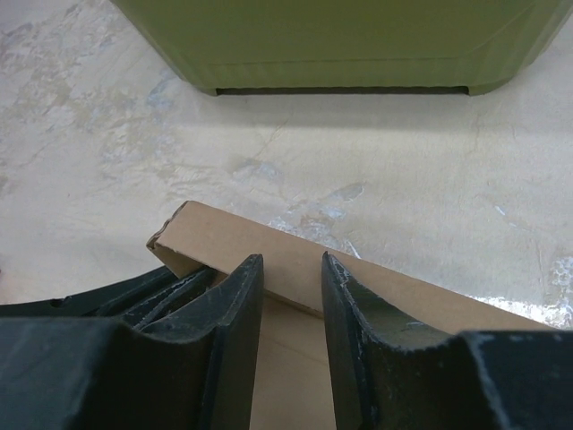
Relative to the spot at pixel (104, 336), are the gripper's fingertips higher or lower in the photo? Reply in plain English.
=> The gripper's fingertips are higher in the photo.
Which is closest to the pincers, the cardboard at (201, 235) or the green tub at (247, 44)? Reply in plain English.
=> For the cardboard at (201, 235) versus the green tub, the item nearer the tool tip is the cardboard.
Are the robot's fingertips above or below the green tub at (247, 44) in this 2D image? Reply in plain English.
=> In the 2D image, the robot's fingertips are below the green tub at (247, 44).
